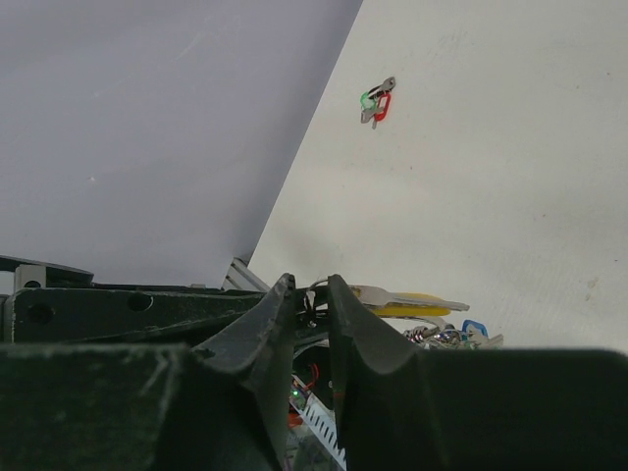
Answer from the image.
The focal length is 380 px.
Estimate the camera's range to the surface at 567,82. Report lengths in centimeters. 41.5
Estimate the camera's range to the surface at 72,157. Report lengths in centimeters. 60.0
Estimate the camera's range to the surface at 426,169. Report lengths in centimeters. 52.2
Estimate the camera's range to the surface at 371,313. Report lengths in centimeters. 10.3
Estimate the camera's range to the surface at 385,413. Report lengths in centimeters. 4.8
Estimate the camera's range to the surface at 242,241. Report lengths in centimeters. 83.1
